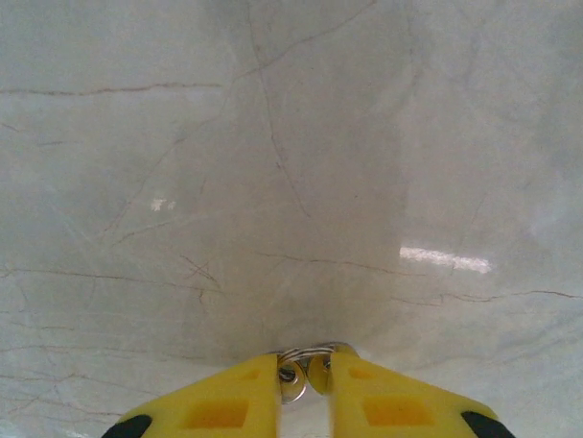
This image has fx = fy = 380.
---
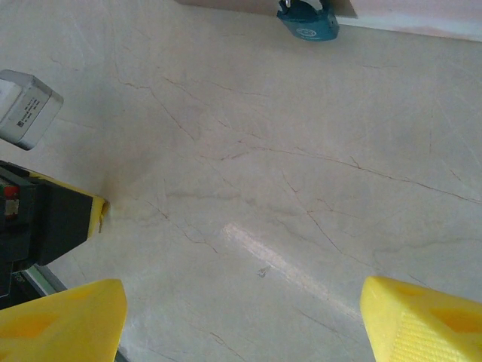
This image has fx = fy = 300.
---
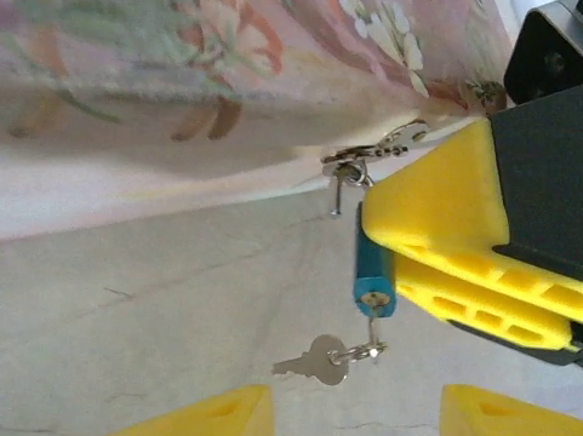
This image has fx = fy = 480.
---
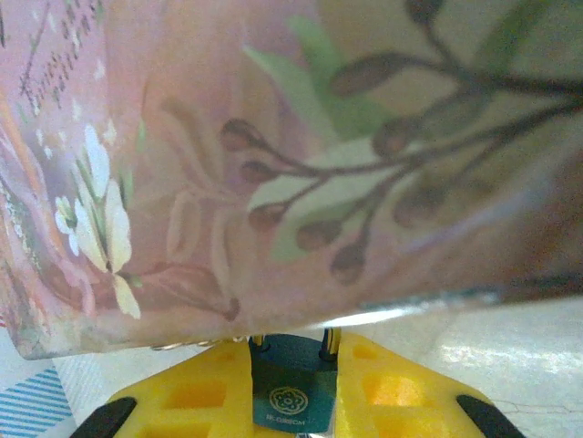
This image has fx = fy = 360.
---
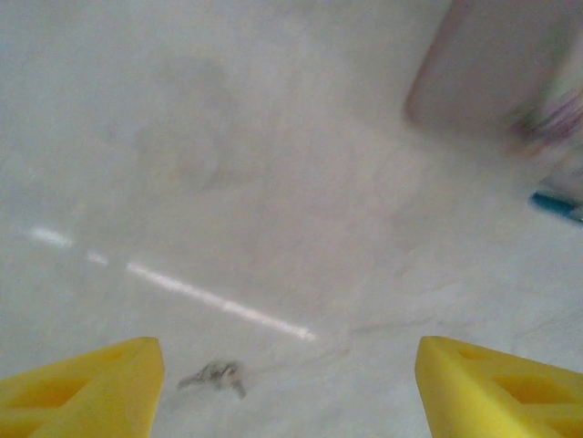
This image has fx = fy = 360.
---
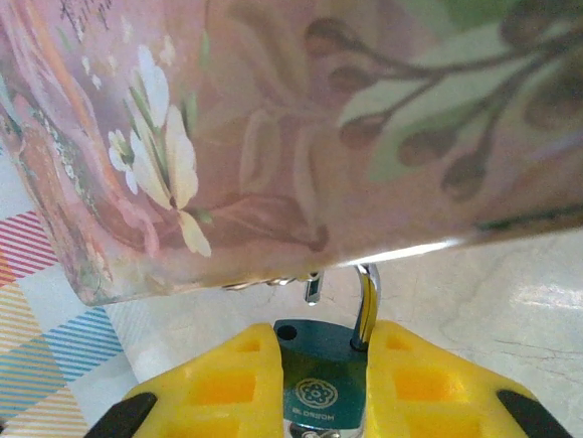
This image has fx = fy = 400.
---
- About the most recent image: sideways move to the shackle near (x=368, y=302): 9 mm to the right.
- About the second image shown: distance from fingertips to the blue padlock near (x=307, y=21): 119 mm.
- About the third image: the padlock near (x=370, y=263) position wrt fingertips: 4 mm to the right, then 9 mm up, then 41 mm forward.
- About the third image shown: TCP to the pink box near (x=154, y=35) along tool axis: 9 mm.
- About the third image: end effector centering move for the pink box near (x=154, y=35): 31 mm to the left, then 67 mm up.
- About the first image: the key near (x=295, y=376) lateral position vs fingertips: 2 mm to the left.
